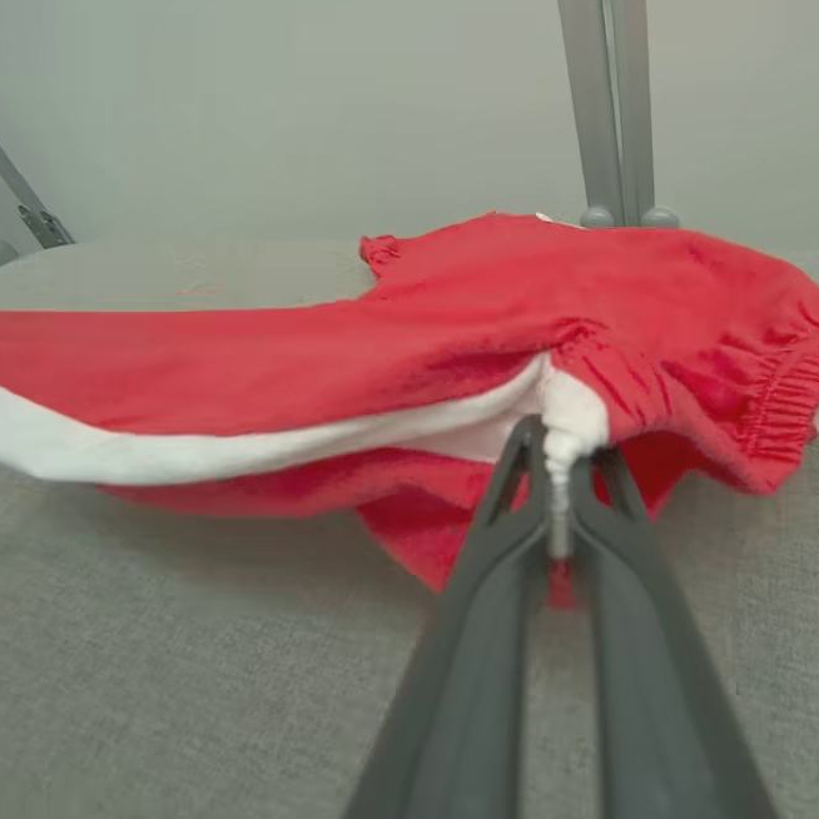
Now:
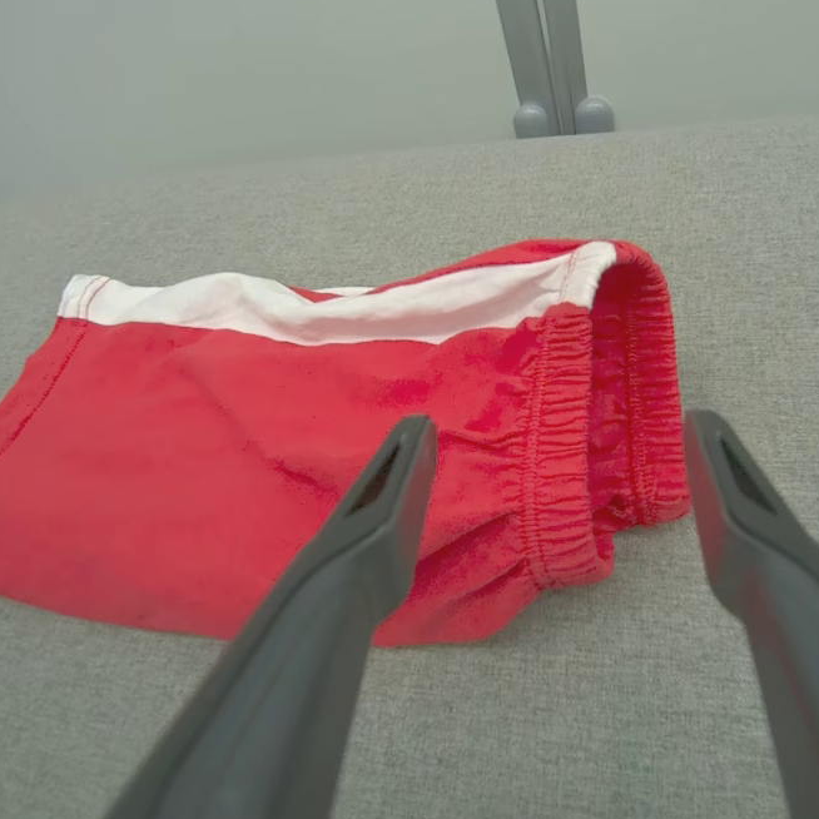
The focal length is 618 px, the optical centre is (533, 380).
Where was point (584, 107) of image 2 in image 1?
[650, 215]
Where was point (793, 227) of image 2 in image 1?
hidden
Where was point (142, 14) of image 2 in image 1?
[255, 92]
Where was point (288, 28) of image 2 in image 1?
[380, 116]
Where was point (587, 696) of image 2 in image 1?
out of view
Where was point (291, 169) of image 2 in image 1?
[336, 248]
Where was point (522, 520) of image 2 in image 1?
moved
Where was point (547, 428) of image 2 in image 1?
moved
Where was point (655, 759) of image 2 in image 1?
out of view
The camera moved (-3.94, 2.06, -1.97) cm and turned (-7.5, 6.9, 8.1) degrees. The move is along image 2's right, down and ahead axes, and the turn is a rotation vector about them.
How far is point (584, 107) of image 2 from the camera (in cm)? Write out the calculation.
Match in image 1: (650, 215)
Lens distortion: small
Without the rotation = (650, 215) rotated by (7.5, -6.9, -8.1) degrees = (547, 117)
Disparity in x = 547 - 584 = -37 px
Pixels from centre = 547 - 533 = 14 px
Depth = (focal length * move right - pixels from centre * move ahead) / disparity = (618 * (-3.94) - 14 * (-1.97)) / (-37) = (-2434.92 - (-27.58)) / (-37) = -2407.34 / (-37) = 65.1 cm
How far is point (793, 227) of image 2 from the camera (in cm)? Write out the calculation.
Match in image 1: hidden, so can't triangulate
Depth by eye: about 28.7 cm
